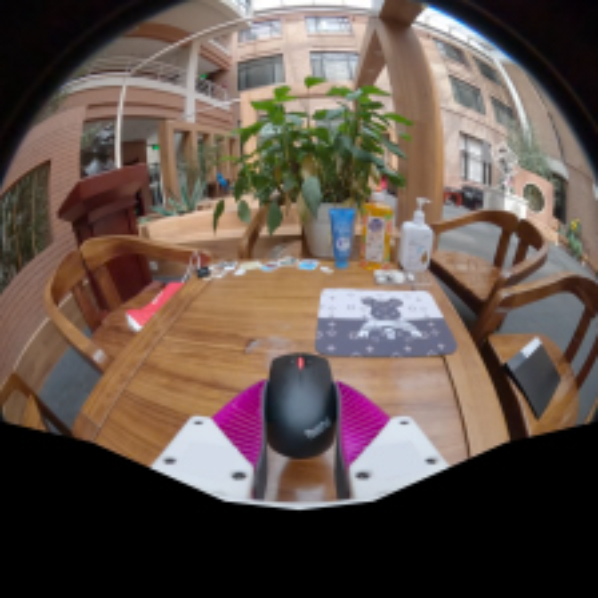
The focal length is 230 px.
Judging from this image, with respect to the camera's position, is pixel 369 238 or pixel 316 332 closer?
pixel 316 332

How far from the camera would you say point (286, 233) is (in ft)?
5.467

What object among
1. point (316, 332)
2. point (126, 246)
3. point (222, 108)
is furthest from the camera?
point (222, 108)

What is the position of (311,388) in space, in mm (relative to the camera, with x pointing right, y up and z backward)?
(7, -56, -137)

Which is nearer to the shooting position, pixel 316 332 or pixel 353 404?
pixel 353 404

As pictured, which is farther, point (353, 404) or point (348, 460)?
point (353, 404)

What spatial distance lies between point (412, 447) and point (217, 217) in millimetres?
1191

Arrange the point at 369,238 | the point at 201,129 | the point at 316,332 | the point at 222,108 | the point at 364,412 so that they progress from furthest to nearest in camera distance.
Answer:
1. the point at 222,108
2. the point at 201,129
3. the point at 369,238
4. the point at 316,332
5. the point at 364,412

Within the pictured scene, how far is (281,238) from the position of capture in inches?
65.41

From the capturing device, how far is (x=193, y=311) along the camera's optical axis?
1.605ft

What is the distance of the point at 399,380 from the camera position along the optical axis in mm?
304

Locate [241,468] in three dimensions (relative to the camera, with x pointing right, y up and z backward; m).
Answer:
(-0.022, -0.064, -0.068)

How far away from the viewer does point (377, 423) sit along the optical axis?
0.323 feet

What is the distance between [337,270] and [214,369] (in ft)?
1.332

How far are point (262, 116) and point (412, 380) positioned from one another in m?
7.073

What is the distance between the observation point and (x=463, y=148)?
13.927 feet

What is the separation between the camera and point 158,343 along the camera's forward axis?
0.396 metres

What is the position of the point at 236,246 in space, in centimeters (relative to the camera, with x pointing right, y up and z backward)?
(-49.3, 40.1, -175.2)

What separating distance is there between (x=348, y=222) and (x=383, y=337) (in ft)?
1.064

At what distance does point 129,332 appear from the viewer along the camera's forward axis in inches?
27.87

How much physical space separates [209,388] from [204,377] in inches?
1.01

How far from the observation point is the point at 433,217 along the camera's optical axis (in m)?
1.405

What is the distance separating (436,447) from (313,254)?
1.029 m
